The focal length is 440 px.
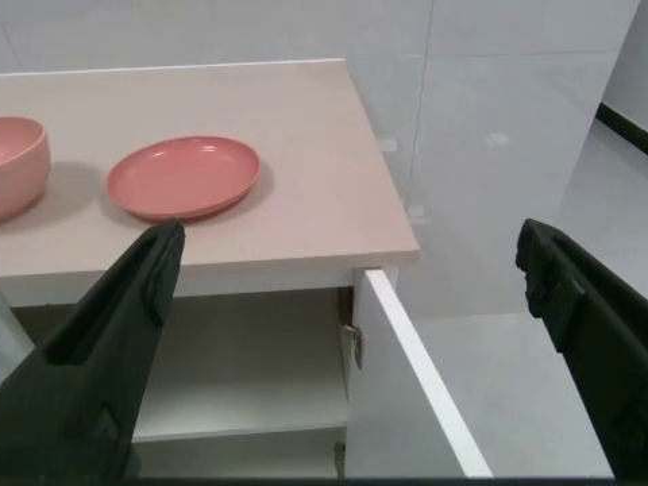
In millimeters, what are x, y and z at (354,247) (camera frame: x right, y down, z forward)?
(27, 5, 404)

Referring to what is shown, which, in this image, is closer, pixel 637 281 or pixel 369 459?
pixel 369 459

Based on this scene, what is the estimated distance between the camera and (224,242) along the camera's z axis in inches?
16.40

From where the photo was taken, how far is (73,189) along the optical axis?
49.8 cm

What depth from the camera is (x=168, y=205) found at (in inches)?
18.46

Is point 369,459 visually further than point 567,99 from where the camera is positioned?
No

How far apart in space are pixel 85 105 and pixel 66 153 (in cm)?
17.0

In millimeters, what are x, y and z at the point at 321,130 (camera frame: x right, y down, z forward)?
(-4, -154, 603)

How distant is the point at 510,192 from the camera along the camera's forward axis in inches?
43.50

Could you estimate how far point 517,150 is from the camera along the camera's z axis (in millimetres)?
1024

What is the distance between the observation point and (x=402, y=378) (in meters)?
0.358

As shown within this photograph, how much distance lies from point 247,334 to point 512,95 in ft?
2.393

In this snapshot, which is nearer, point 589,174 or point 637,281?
point 637,281

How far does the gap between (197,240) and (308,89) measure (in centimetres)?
40.6

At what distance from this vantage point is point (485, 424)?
1.055 m

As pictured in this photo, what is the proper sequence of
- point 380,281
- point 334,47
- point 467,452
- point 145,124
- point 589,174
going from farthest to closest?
1. point 589,174
2. point 334,47
3. point 145,124
4. point 380,281
5. point 467,452

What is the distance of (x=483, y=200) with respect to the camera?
43.93 inches

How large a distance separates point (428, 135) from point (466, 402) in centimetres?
65.9

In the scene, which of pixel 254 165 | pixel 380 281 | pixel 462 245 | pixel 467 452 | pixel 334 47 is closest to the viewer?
pixel 467 452

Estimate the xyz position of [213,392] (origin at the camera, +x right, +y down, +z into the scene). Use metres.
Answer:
(-0.173, 0.234, 0.688)

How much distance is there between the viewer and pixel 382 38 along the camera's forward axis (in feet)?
2.771

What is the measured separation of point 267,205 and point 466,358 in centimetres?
92.4

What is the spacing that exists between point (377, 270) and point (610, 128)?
6.776 feet
